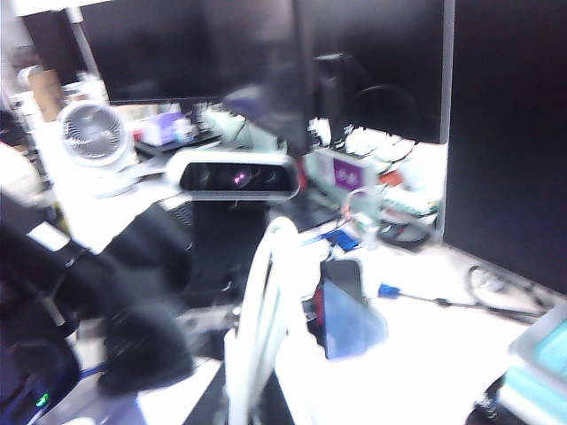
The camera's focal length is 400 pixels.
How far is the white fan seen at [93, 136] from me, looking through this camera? 1312 mm
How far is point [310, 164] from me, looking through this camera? 1080 mm
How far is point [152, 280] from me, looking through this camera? 279 mm
